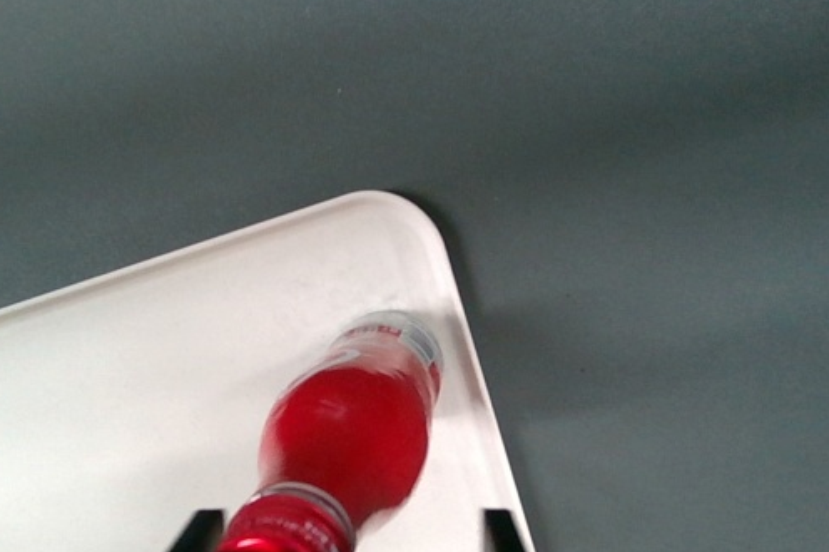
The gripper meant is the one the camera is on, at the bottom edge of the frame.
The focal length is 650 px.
1. What's the spacing between the jaw tips and the red bottle seen at <346, 434>? Report lengths in inches.
1.1 inches
2. What is the current distance between the fingertips and the tray seen at <34, 445>? Report lengths in inches.
9.6 inches
